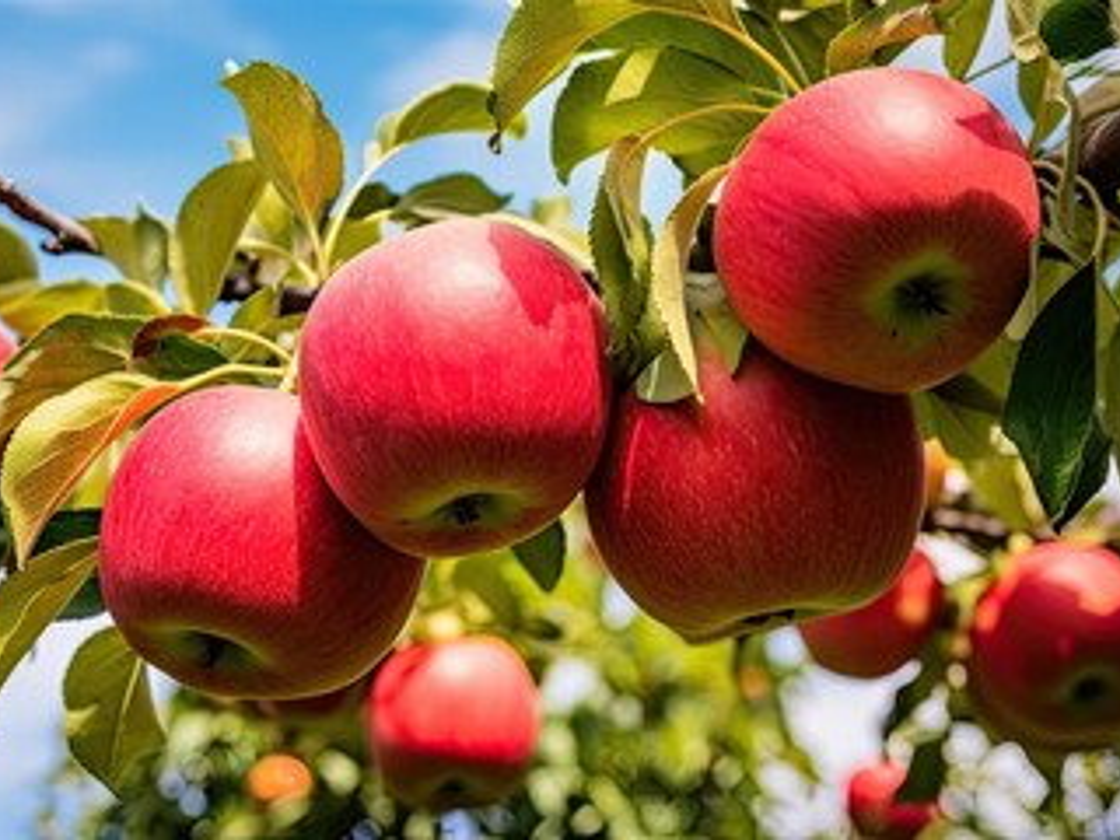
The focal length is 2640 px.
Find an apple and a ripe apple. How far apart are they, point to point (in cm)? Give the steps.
Apple: pixel (757, 498), depth: about 60.2 cm
Ripe apple: pixel (456, 386), depth: about 59.3 cm
Offset across the image: about 7.3 cm
Depth offset = 60.2 - 59.3 = 0.9 cm
Total distance = sqrt(offset across the image^2 + depth offset^2) = sqrt(7.3^2 + 0.9^2) = 7.4 cm
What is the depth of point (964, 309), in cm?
58.7
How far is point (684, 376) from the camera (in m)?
0.606
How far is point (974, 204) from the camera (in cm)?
57.6
